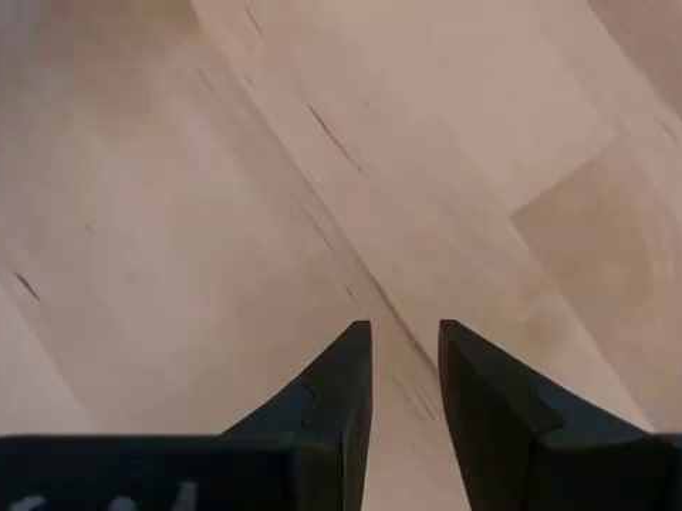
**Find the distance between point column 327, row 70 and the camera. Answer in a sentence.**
The depth is 14.7cm.

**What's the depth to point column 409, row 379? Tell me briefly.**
13.9cm from the camera.

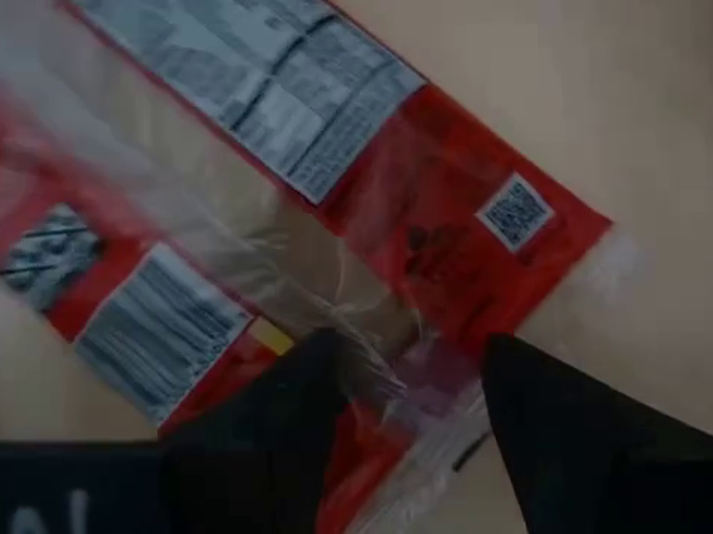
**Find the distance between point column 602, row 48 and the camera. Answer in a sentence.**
The depth is 9.4cm.

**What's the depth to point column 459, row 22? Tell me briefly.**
10.0cm from the camera.

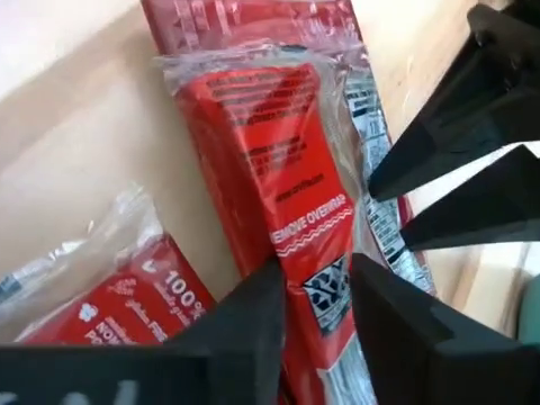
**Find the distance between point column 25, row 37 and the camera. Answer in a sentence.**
The depth is 10.6cm.

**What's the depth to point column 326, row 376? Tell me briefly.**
10.8cm from the camera.

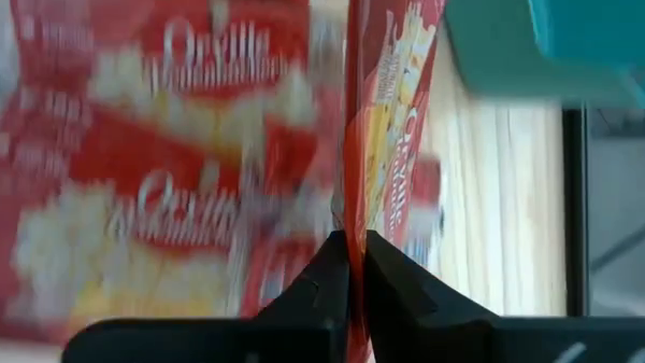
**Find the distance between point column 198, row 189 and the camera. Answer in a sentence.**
The depth is 17.3cm.

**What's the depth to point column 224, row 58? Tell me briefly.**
17.9cm from the camera.

